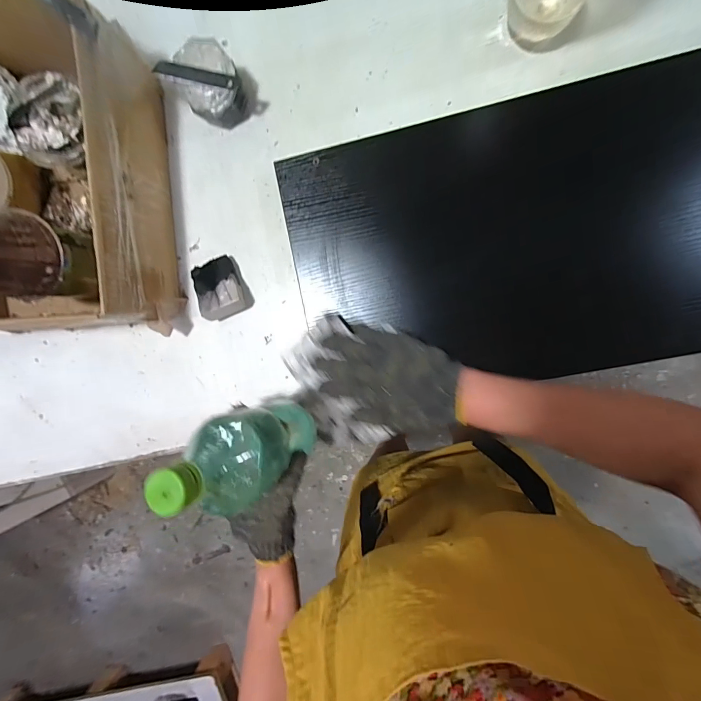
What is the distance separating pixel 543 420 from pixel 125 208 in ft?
1.572

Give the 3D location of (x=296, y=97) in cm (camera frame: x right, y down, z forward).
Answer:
(-6.6, -31.1, 44.0)

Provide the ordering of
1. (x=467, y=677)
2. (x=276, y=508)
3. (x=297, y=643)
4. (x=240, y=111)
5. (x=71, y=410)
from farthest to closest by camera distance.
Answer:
(x=71, y=410)
(x=240, y=111)
(x=276, y=508)
(x=297, y=643)
(x=467, y=677)

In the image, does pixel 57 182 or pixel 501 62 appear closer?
pixel 501 62

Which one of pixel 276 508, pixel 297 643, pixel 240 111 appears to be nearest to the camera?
pixel 297 643

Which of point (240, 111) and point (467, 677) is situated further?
point (240, 111)

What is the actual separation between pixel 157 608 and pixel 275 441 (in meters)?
1.930

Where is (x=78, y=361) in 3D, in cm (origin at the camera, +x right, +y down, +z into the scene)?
(-38.7, 1.6, 50.8)

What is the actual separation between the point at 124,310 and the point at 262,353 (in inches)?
6.31

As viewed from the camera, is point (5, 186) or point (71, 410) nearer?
point (5, 186)

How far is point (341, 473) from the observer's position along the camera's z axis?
53.90 inches

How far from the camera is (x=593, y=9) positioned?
39.3 cm

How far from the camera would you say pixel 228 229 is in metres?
0.464

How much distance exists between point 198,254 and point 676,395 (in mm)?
1514

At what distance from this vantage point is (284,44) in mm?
439

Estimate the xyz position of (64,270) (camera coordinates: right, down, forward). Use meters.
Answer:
(-0.321, -0.090, 0.401)

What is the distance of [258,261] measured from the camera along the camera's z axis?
1.518 feet

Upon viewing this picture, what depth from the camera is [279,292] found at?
0.458 meters

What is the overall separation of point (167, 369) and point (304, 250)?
25.2 cm

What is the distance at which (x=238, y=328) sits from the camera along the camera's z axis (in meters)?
0.472

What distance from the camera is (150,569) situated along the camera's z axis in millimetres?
1612

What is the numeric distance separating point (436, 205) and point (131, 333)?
52.0 cm

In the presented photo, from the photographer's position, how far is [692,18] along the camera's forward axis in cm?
38.9
